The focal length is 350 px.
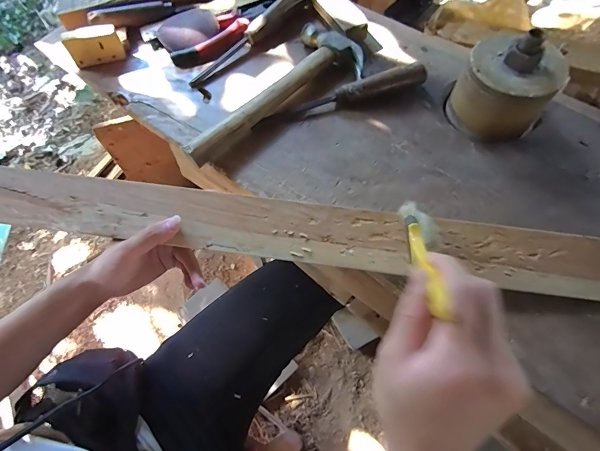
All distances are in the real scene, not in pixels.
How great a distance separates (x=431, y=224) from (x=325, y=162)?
0.491 ft

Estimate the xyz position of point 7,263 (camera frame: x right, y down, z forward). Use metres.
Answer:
(-1.202, 0.154, 1.359)

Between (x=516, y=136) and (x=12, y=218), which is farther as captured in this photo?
(x=516, y=136)

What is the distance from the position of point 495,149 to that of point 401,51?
20.1 centimetres

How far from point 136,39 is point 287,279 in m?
0.451

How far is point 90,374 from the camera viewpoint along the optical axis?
453 mm

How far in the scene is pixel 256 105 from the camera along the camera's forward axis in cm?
45.2

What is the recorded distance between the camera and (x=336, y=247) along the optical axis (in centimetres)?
35.9

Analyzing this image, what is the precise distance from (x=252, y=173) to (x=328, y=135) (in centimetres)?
11.1

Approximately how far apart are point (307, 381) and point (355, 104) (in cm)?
82.0

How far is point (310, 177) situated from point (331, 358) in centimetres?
77.3

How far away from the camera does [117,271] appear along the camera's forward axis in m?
0.346

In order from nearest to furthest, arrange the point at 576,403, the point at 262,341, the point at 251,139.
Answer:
the point at 576,403 → the point at 251,139 → the point at 262,341

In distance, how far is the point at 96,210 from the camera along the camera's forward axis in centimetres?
35.8

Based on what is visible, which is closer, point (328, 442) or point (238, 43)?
point (238, 43)

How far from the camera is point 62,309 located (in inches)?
14.22

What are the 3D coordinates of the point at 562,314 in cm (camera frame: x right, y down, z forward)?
(25.4, 8.6, 36.0)

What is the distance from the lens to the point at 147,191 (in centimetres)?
36.3

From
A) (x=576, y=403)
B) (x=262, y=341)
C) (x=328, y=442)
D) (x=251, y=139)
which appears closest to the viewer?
(x=576, y=403)

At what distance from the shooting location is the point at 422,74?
18.37 inches

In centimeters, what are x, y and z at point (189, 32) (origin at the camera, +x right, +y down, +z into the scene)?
(-16.9, -29.3, 52.3)

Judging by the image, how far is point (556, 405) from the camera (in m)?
0.332

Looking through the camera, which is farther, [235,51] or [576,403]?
[235,51]
